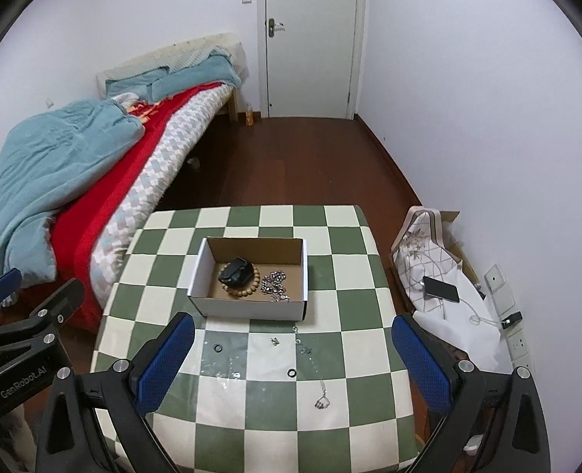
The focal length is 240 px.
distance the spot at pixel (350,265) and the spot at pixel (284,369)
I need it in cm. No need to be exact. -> 24 cm
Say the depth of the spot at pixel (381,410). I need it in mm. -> 273 mm
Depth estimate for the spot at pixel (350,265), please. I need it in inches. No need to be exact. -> 18 in
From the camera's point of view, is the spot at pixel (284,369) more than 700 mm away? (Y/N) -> N
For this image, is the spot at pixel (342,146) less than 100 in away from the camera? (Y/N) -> Y
